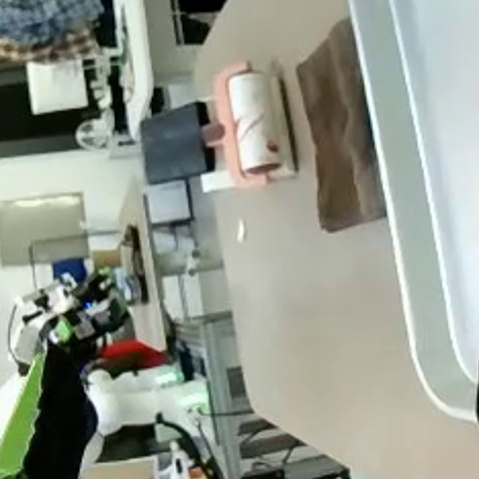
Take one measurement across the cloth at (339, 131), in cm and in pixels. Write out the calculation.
Physical span ~ 16.4 cm
Edge pixels: (325, 40), (354, 224)
Span in the image = sqrt((354 - 325)**2 + (224 - 40)**2) = 186 px
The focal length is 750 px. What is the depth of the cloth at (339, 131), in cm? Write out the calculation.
Depth = focal length * physical span / span in the image = 750 * 16.4 / 186 = 66.1 cm
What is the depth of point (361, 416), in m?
0.705
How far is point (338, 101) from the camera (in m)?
0.643
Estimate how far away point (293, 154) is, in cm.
81.4
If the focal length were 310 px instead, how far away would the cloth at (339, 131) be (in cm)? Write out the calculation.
Depth = focal length * physical span / span in the image = 310 * 16.4 / 186 = 27.3 cm
